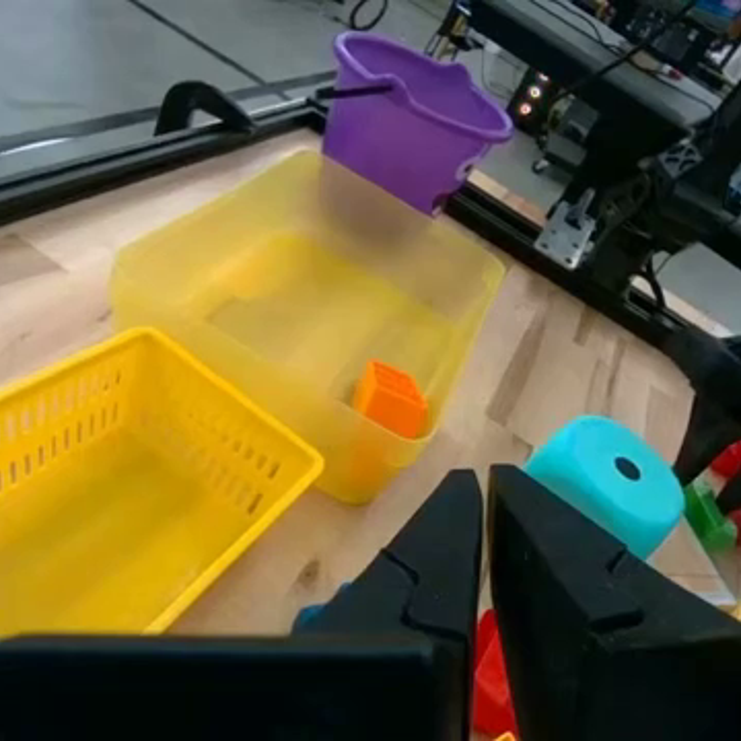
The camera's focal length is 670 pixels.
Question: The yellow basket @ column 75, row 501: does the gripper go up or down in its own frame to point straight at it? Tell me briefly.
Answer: It's down in the gripper's frame.

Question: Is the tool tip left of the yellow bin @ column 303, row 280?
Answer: no

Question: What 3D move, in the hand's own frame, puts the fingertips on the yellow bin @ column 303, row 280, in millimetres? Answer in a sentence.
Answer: It's 102 mm to the left, 50 mm down and 410 mm forward in the gripper's frame.

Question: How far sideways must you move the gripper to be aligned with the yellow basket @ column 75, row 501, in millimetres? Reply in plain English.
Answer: For the yellow basket @ column 75, row 501: 169 mm to the left.

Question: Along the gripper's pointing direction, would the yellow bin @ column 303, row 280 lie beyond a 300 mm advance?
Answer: yes

